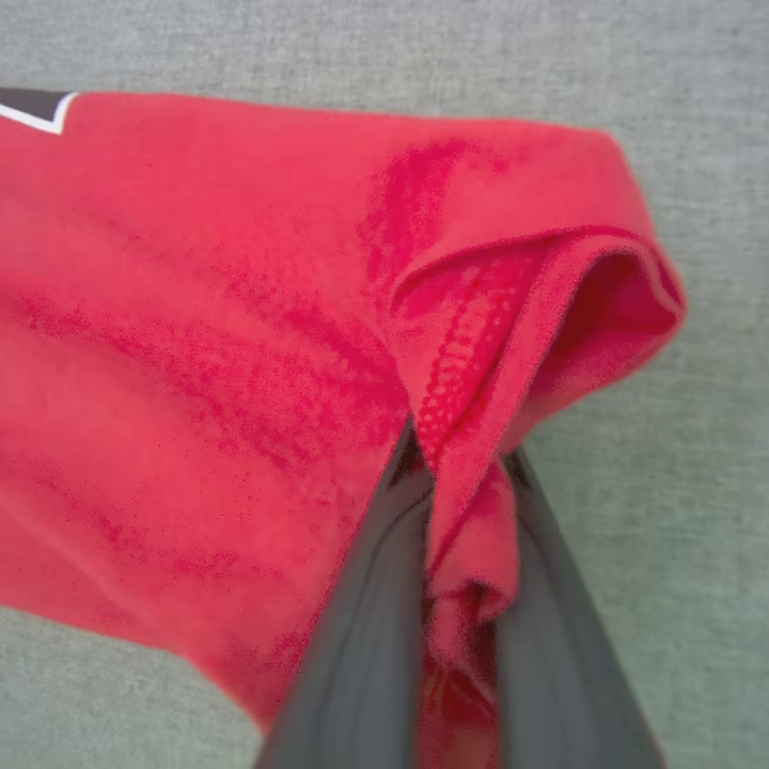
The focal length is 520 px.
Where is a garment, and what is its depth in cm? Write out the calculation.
Location: (93, 322)
Edge pixels: (190, 661), (235, 101)
Span in pixels = sqrt((235 - 190)^2 + (661 - 101)^2) = 562 px
Real span ≈ 13.0 cm
Depth = focal length * real span / span in pixels = 520 * 13.0 / 562 = 12.0 cm
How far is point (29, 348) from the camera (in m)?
0.130
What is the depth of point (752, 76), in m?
0.106
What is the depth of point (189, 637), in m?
0.120
